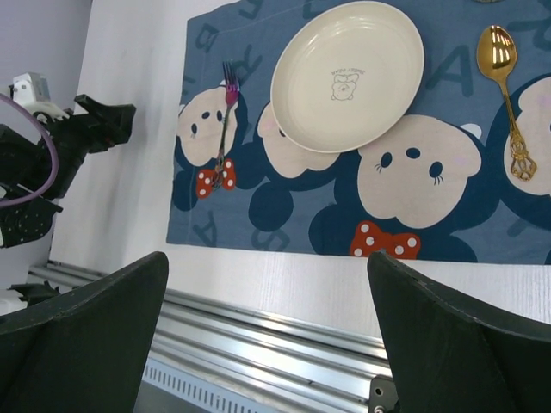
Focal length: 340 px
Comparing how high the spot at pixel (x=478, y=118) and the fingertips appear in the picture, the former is higher.
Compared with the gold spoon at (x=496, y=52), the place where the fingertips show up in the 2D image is lower.
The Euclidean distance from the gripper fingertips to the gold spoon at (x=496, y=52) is 14.2 in.
